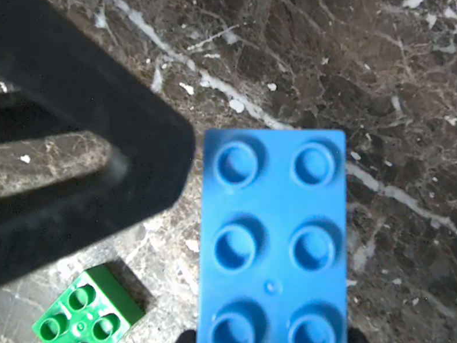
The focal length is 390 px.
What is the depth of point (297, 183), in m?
0.079
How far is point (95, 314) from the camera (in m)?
0.171
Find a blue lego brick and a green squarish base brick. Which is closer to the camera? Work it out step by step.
Blue lego brick: pixel (272, 322), depth ~ 7.8 cm
Green squarish base brick: pixel (95, 312), depth ~ 17.1 cm
Compare the depths: 7.8 < 17.1
Closer to the camera: blue lego brick
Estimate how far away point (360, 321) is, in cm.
18.6
